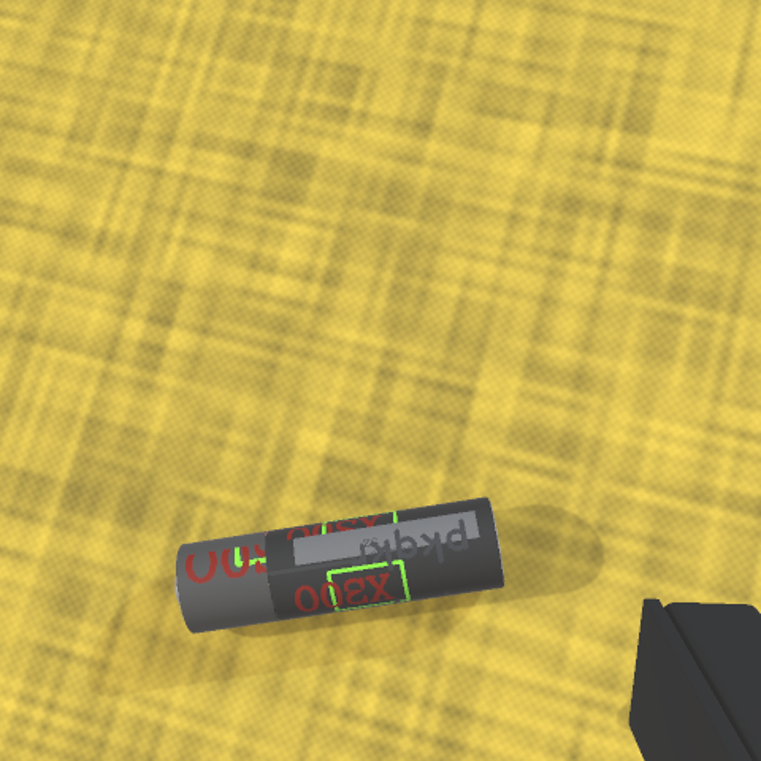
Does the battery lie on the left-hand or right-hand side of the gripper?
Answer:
right
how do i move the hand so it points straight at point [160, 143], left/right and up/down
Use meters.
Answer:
0.020 m to the left and 0.038 m up
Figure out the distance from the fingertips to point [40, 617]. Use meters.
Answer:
0.091 m
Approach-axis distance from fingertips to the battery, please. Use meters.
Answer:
0.060 m
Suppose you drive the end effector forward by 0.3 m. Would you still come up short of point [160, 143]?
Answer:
no
